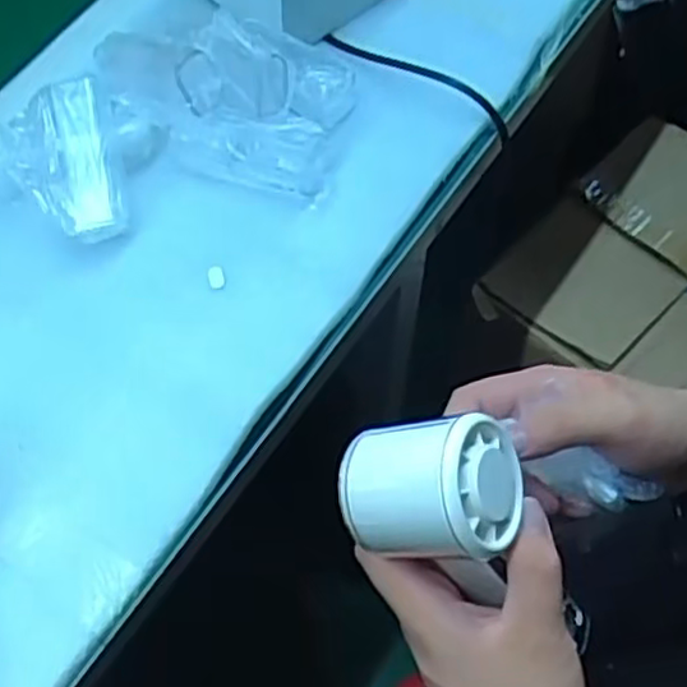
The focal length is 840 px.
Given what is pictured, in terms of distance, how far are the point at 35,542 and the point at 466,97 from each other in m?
0.42

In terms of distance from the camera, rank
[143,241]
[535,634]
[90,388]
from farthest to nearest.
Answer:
1. [143,241]
2. [90,388]
3. [535,634]

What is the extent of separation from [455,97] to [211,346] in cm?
25.7

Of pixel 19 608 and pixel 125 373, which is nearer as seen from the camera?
pixel 19 608

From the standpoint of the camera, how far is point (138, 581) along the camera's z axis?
46.1 cm

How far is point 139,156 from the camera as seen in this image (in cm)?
59.3

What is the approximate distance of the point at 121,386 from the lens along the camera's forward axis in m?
0.51

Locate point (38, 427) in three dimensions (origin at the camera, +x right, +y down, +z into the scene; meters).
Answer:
(-0.188, 0.051, 0.504)

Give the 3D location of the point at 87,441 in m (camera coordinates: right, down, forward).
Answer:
(-0.156, 0.059, 0.500)

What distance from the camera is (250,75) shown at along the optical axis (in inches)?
22.72

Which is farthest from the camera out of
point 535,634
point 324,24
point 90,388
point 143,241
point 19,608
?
point 324,24

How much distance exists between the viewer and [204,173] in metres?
0.58

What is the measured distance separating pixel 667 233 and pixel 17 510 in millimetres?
851

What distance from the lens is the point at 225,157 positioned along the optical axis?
0.57 meters

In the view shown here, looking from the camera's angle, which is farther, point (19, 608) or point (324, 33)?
point (324, 33)

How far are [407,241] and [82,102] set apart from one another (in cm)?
23.4

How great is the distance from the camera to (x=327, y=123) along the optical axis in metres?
0.59

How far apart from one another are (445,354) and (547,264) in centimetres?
16.2

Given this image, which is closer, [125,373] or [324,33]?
[125,373]

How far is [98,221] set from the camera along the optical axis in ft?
1.78

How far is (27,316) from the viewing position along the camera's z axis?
1.767 ft

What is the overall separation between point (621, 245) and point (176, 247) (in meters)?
0.66

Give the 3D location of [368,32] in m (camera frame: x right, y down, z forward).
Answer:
(0.018, -0.244, 0.686)
